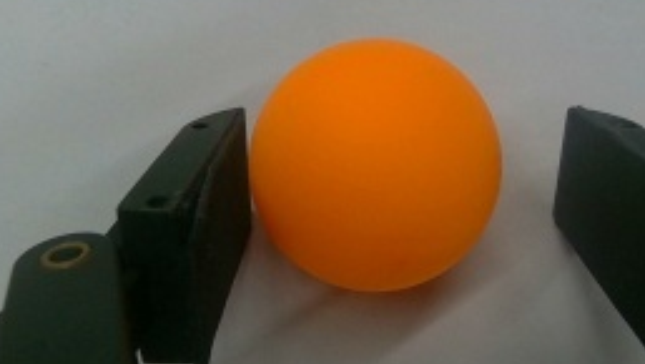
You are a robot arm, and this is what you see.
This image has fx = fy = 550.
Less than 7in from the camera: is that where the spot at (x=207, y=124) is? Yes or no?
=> Yes.
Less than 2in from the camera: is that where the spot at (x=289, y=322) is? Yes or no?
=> No.
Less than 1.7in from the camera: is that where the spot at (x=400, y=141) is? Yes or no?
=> No.
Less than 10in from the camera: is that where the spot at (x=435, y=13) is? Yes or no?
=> Yes.
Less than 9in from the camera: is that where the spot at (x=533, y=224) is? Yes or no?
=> Yes.
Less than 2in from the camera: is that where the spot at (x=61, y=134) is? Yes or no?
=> No.
